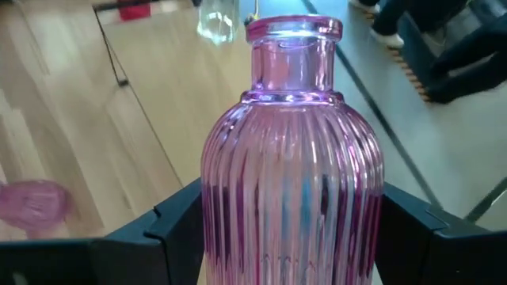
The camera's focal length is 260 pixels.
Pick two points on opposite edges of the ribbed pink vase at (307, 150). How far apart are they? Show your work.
Actual span ≈ 5.3 cm
Opposite edges: (203, 150), (379, 150)
Span in pixels = 379 - 203 = 176 px
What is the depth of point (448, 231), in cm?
6.1
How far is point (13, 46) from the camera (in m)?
0.43
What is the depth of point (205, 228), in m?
0.08
